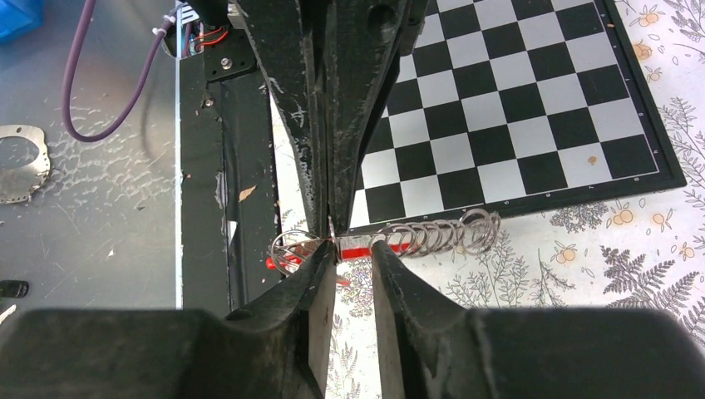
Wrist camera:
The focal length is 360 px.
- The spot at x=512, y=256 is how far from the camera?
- About 329 mm
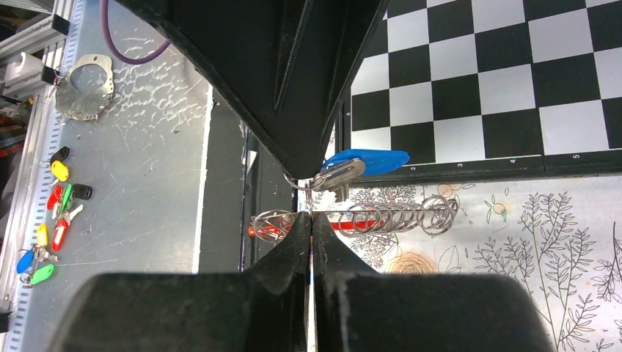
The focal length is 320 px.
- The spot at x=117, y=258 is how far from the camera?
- About 420 mm
